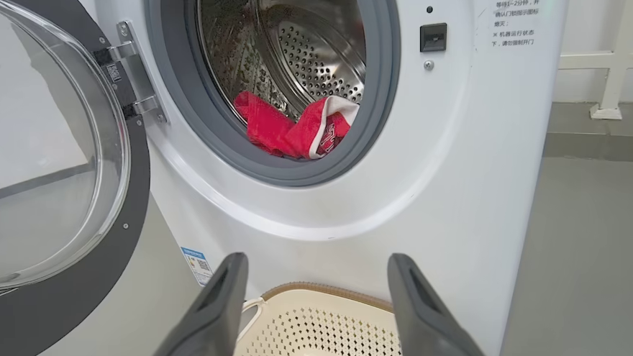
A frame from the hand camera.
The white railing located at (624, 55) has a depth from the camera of 1030 millimeters.
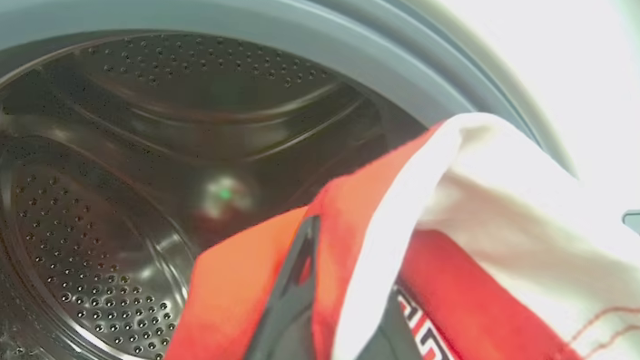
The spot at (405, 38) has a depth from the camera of 156 millimeters.
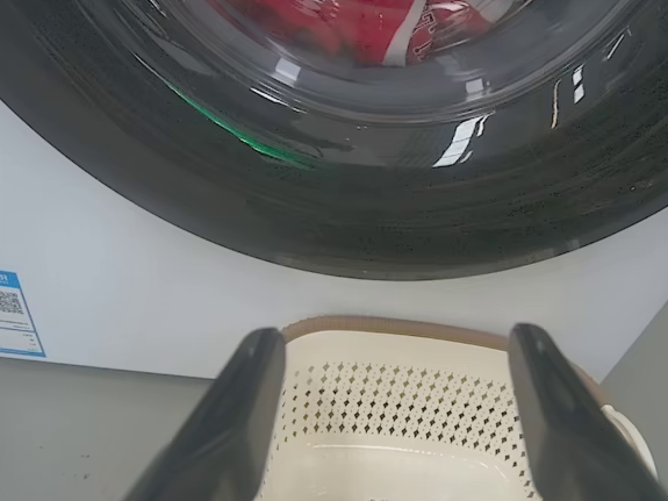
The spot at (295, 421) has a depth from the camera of 548 millimeters.
